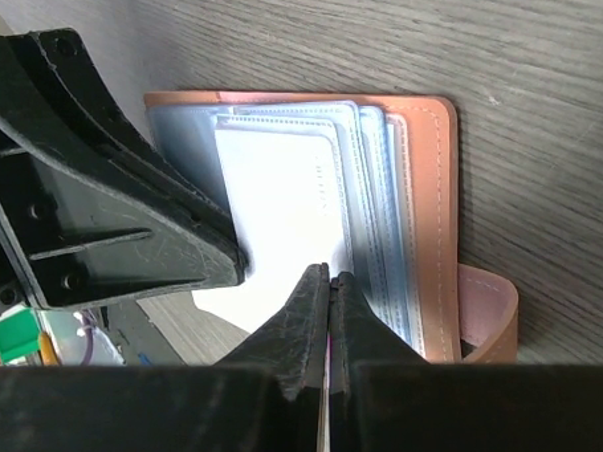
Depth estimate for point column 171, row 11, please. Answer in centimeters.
20.1 cm
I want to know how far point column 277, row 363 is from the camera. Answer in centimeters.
8.1 cm
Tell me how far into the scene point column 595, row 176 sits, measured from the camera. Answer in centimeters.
9.1 cm
